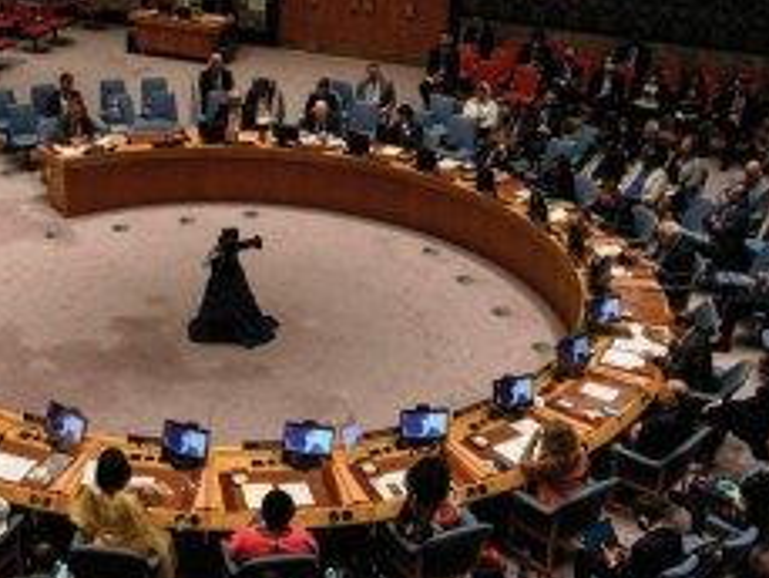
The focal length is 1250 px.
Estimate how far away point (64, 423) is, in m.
9.25
